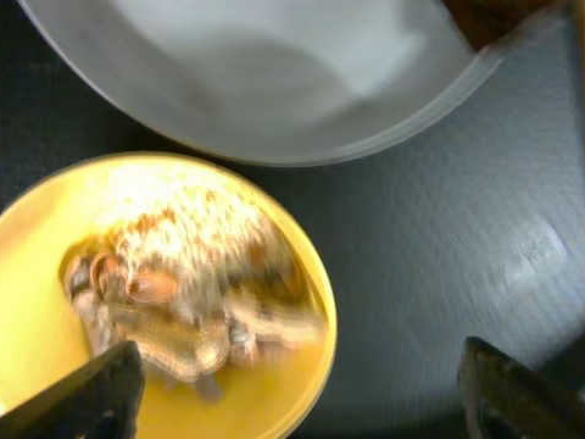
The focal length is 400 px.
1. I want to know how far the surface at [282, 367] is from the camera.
It's roughly 160 mm from the lens.
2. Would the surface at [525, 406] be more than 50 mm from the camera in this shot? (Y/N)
Y
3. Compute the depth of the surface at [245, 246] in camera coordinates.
It's 157 mm away.
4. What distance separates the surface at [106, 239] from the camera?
Estimated at 163 mm.
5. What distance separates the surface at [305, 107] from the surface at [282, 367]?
I'd say 105 mm.
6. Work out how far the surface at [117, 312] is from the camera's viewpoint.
Around 164 mm.
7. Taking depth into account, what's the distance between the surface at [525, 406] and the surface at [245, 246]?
Just about 109 mm.
